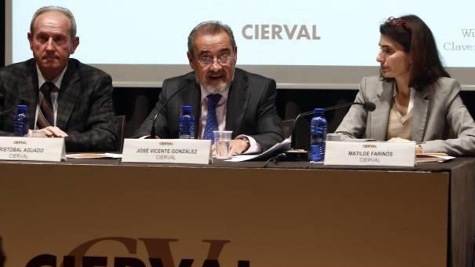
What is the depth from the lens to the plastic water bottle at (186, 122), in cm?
634.8
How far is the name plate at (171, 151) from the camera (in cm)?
481.6
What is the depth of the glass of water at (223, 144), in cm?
561.7
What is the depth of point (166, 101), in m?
6.676
